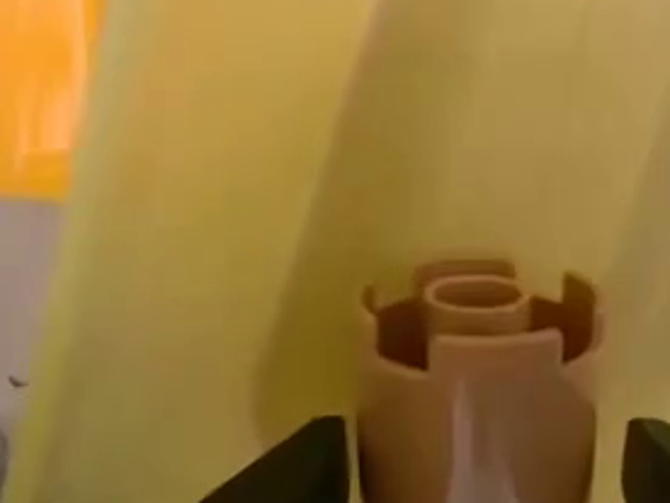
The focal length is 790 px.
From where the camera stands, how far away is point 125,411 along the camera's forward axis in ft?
0.413

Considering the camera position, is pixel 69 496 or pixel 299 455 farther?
pixel 69 496

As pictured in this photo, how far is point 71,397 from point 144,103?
4.8 centimetres

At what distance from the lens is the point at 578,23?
10.1cm

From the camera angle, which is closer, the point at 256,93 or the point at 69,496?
the point at 256,93

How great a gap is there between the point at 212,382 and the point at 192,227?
25 mm

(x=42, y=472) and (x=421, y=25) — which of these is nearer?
(x=421, y=25)

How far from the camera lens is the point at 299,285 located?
0.116 m

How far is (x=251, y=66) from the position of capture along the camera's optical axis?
0.108 meters

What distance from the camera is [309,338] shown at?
0.389 ft

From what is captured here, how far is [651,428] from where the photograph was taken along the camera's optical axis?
0.095m

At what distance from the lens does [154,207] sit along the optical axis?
0.115 metres

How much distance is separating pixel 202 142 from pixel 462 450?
2.16 inches

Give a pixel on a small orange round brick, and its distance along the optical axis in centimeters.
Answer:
(479, 448), 9.0 centimeters

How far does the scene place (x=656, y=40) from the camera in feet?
0.330

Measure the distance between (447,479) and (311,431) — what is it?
0.060 ft

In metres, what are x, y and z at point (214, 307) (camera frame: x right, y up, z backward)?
(-0.017, -0.009, -0.119)

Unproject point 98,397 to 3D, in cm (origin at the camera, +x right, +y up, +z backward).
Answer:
(-3.7, -2.3, -12.6)
